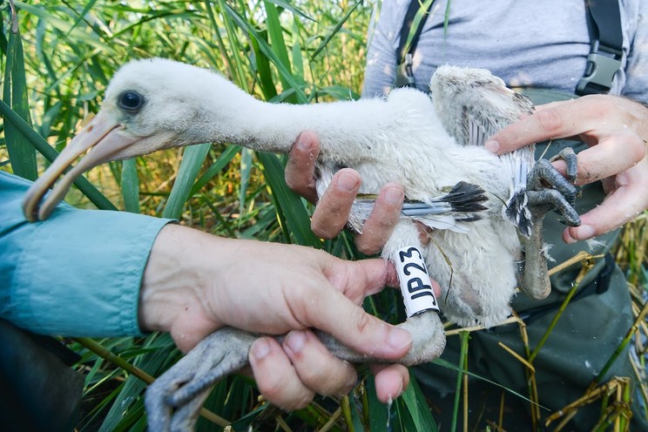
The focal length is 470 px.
Operator: For this image, determine the depth of the plastic strap buckle at (597, 74).
[A] 46.9 centimeters [B] 22.1 centimeters [C] 99.5 centimeters
Robot: A
